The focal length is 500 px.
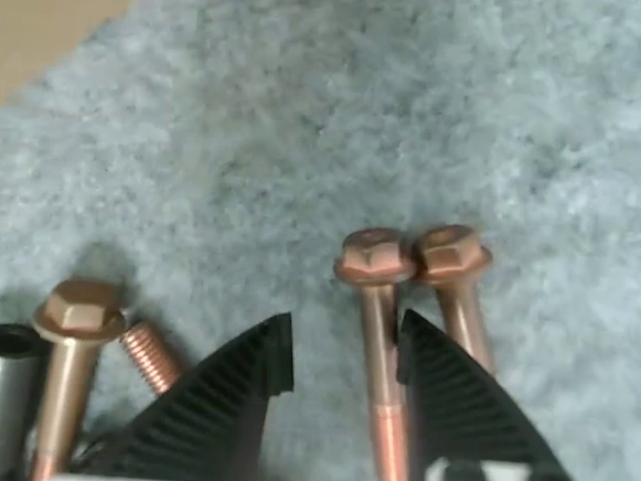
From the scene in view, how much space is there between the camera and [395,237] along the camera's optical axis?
0.395 ft

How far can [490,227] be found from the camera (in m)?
0.134

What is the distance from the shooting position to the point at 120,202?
12.7cm

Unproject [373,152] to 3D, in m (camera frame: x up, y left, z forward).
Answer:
(0.023, -0.014, 0.128)

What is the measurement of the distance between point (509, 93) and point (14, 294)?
137 mm

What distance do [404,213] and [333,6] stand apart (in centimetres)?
5.4

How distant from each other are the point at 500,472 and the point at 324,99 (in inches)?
3.55

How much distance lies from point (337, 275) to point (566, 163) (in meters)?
0.067

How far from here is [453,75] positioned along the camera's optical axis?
12.5 centimetres

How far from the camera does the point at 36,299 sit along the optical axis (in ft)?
0.429

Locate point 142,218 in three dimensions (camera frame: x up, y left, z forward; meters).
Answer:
(0.006, 0.046, 0.128)

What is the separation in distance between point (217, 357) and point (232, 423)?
0.018 metres

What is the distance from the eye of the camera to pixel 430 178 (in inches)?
5.12

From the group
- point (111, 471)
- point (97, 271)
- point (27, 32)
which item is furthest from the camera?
point (97, 271)

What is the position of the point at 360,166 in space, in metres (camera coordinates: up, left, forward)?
(0.019, -0.010, 0.128)

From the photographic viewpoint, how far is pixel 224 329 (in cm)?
13.5

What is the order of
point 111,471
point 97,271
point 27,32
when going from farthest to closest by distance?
point 97,271 → point 27,32 → point 111,471

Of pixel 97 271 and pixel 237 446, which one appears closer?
pixel 237 446

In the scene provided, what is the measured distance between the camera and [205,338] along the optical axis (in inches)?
5.33

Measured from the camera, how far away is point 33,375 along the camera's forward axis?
0.123 m

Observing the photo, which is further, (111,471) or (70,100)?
(70,100)

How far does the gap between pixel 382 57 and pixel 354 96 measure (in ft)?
0.037

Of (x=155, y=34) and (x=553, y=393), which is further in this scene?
(x=553, y=393)
